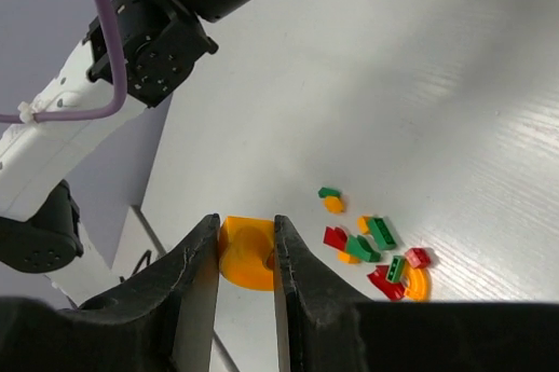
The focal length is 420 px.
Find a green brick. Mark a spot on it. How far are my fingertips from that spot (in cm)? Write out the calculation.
Where the fingertips would meet: pixel (246, 225), depth ≈ 14.9 cm
Green brick: pixel (381, 234), depth ≈ 39.9 cm
Ahead = object depth − fingertip depth = 39.9 − 14.9 = 25.0 cm
Right of the fingertips ≈ 11.8 cm
Down from the fingertips ≈ 4.0 cm
Total distance = √(ahead² + right² + down²) = √(25.0² + 11.8² + 4.0²) = 27.9 cm
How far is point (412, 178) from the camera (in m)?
0.393
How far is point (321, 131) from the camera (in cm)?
49.7
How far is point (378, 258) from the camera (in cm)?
40.9
